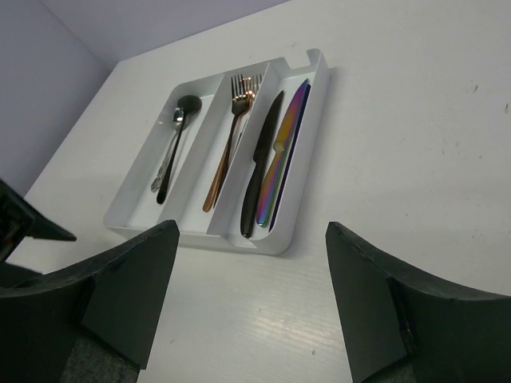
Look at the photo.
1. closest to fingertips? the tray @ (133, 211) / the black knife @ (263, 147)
My pick is the black knife.
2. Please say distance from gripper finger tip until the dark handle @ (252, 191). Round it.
About 8 inches.
